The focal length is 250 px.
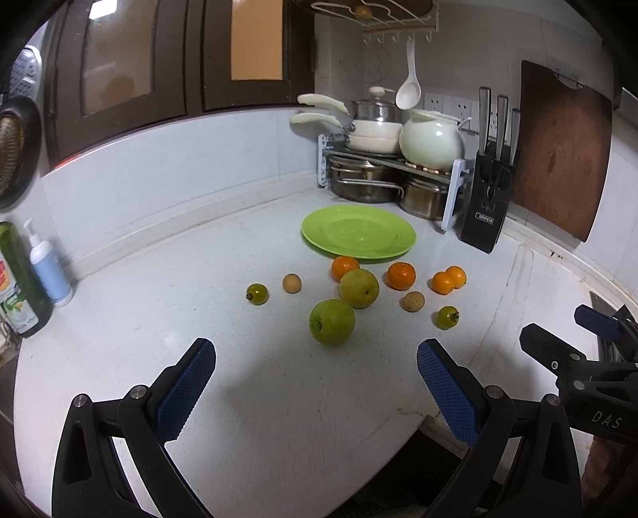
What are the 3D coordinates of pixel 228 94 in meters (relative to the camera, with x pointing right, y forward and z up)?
(-0.222, 0.472, 0.442)

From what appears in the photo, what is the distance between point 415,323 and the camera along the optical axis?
289 mm

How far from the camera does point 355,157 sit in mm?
562

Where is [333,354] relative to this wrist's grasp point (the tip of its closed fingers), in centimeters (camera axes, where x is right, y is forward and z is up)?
(1.9, 12.7, -5.7)

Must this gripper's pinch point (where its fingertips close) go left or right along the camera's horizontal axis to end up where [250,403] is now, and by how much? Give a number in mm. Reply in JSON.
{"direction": "left", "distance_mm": 64}

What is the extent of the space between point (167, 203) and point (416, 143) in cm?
55.2

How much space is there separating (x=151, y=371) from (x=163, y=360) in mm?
22

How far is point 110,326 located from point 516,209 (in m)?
0.893

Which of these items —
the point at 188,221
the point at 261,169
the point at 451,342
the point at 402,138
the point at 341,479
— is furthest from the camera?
the point at 261,169

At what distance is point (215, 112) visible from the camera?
1.559 ft

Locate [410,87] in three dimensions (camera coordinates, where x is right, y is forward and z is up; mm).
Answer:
(235, 458, 462)

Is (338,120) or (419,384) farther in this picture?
(338,120)

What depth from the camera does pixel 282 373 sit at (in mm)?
237

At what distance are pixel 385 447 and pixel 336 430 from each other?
0.048 meters

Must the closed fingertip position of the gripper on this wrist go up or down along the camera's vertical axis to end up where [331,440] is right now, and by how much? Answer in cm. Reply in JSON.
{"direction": "down", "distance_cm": 11.5}

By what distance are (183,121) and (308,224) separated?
14.21 inches

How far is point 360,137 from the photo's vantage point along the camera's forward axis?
1.788 ft

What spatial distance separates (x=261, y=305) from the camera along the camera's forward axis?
1.046 feet

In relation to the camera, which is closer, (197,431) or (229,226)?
(197,431)

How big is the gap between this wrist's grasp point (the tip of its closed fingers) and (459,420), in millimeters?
86

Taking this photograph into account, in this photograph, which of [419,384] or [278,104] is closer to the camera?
[419,384]

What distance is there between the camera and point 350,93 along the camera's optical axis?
0.590m

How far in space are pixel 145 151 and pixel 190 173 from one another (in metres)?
0.122

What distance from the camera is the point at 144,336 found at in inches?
10.29

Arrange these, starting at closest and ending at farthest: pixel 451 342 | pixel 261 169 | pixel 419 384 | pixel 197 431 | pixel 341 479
pixel 341 479, pixel 197 431, pixel 419 384, pixel 451 342, pixel 261 169

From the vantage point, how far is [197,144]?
1.451ft

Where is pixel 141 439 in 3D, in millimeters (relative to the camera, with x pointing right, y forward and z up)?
(-47, 41, -46)
